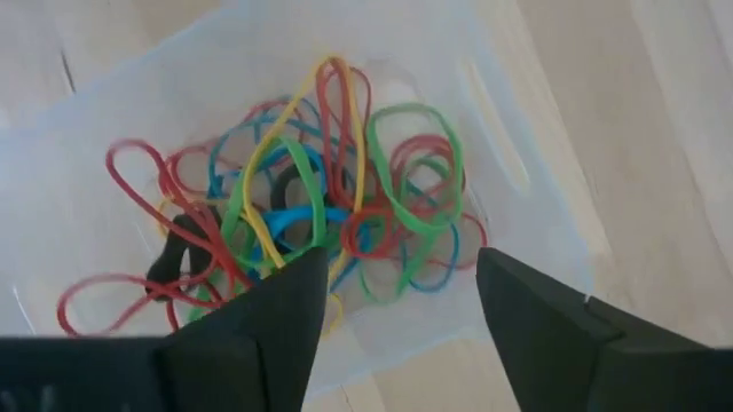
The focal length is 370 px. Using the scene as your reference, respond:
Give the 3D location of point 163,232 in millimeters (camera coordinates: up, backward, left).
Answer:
(-15, -206, 113)

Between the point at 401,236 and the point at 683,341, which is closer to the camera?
the point at 683,341

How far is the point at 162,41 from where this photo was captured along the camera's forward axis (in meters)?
0.200

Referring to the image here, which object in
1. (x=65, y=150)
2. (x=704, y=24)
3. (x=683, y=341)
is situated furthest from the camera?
(x=65, y=150)

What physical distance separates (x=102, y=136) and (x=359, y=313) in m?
0.174

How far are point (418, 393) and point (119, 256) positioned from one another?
0.184 meters

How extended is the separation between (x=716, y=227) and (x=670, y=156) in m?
0.041

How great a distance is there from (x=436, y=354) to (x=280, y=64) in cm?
17.4

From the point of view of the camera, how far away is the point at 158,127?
20.4cm

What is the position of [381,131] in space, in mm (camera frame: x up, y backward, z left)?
(38, -190, -9)

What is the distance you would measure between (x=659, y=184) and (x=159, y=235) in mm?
262

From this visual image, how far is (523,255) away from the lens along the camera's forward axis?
189mm

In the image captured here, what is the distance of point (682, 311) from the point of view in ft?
0.600

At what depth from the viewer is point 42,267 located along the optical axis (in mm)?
216

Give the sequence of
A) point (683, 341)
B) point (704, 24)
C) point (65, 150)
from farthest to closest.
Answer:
point (65, 150) > point (704, 24) > point (683, 341)

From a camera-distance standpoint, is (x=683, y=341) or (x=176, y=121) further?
(x=176, y=121)

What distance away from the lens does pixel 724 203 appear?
178 millimetres

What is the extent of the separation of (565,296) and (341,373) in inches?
6.21

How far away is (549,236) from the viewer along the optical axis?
187mm

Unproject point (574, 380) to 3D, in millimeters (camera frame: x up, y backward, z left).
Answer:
(-30, -63, -36)

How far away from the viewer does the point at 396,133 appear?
190mm

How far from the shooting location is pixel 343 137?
0.180 meters
